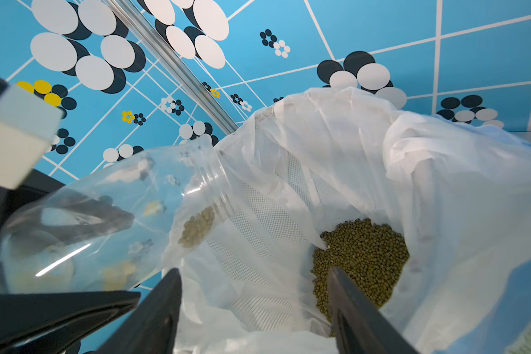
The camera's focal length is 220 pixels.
The lateral offset of the white bag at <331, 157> from the gripper fingertips is 4 in to the right.
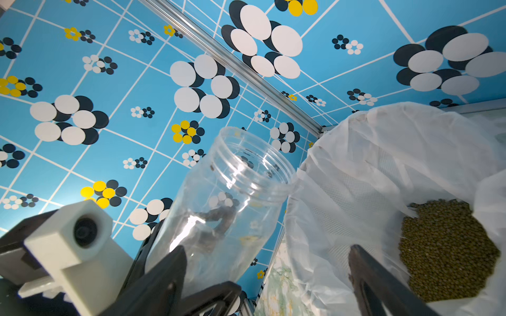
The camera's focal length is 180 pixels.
The lateral offset of the white bag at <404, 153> from the gripper fingertips is 8 in to the right.
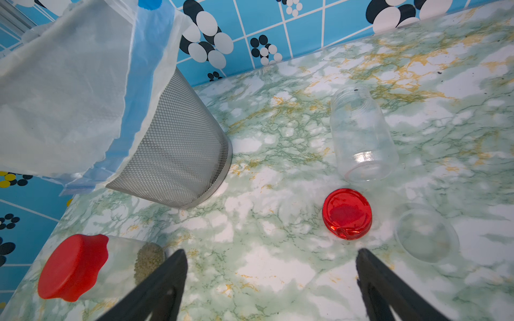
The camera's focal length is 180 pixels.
The lateral offset of the red lid at <75, 262> from the gripper fingertips is 9 in to the left.
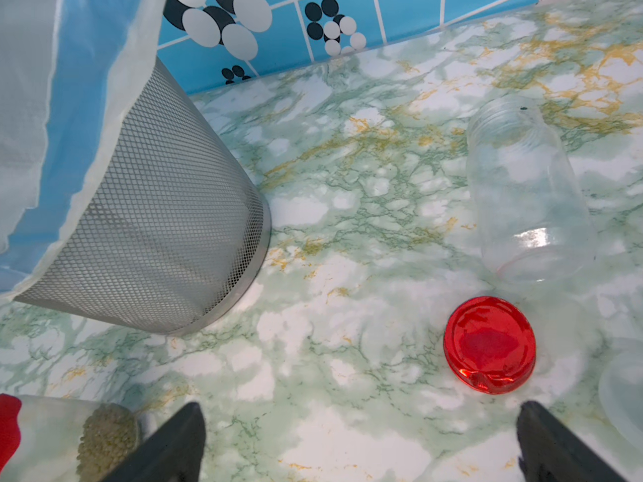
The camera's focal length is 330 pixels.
The lateral offset of the red lid at <488, 340> from the gripper fingertips is 4 in to the right.
